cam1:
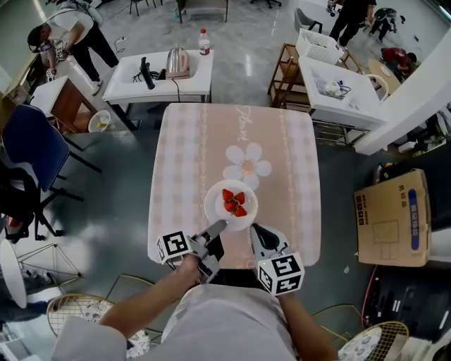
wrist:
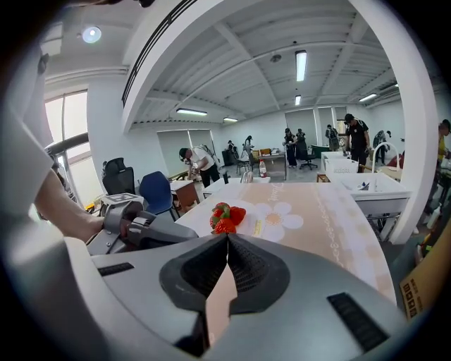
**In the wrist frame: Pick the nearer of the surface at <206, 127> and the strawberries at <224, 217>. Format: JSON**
{"answer": "strawberries at <224, 217>"}

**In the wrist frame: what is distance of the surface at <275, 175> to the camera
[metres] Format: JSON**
{"answer_m": 3.26}

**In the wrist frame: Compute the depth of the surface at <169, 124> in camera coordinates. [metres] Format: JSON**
{"answer_m": 3.70}

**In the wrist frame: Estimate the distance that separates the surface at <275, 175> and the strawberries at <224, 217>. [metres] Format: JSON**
{"answer_m": 3.48}

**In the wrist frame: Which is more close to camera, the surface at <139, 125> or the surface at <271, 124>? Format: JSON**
{"answer": "surface at <139, 125>"}

